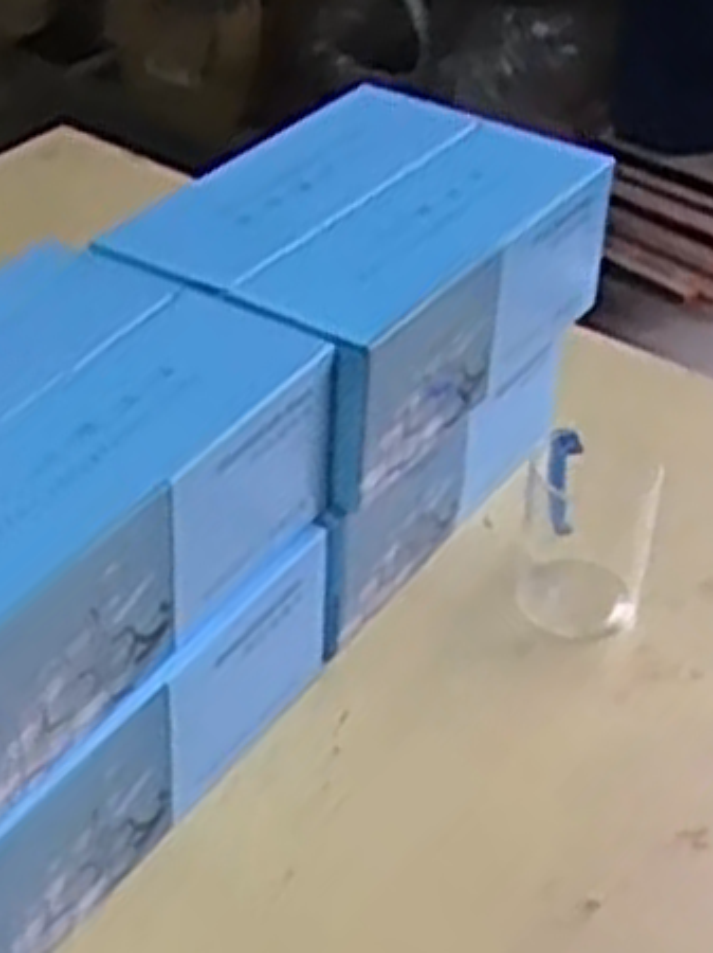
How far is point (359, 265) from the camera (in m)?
0.97
